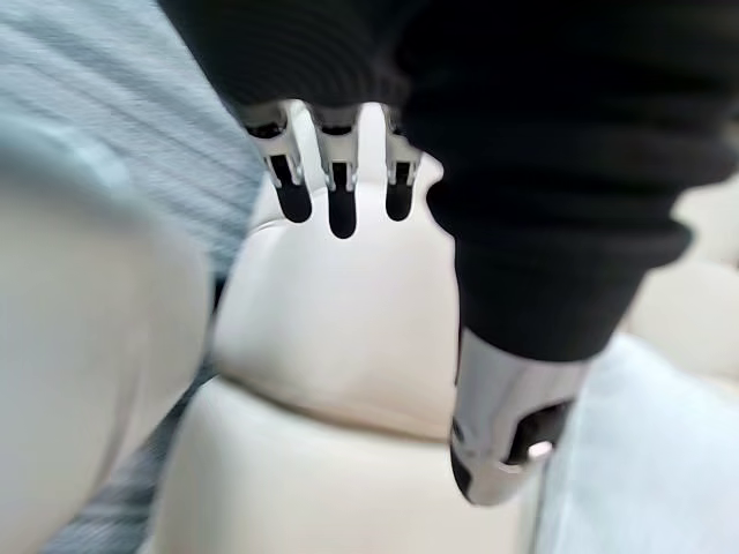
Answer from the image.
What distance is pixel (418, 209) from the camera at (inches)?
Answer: 13.0 in
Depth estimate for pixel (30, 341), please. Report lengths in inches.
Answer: 8.1 in
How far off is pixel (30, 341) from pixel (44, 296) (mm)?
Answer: 29 mm
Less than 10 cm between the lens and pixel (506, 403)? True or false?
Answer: True
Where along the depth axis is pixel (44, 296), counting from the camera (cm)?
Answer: 21.8 cm
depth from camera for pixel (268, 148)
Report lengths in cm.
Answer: 12.6 cm
